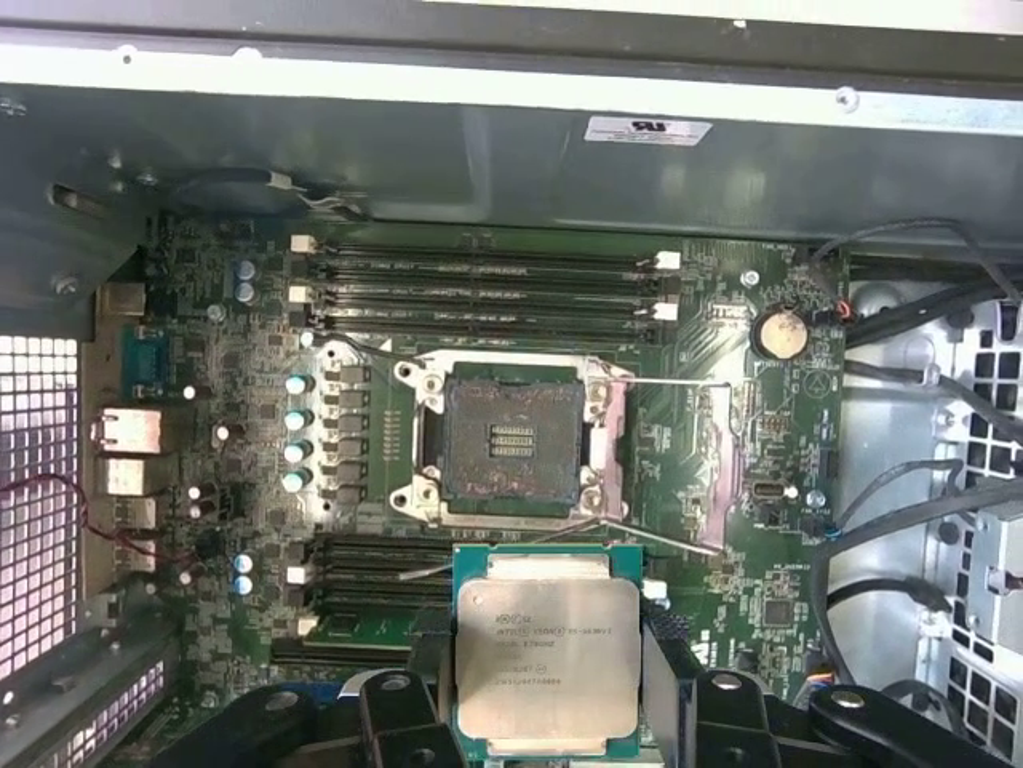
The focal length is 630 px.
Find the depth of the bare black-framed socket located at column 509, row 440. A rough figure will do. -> Roughly 273 mm.
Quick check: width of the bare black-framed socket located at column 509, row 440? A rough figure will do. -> Roughly 58 mm.
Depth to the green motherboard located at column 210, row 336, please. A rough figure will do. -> Roughly 273 mm.
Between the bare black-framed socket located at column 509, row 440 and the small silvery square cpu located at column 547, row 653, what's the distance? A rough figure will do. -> Roughly 136 mm.
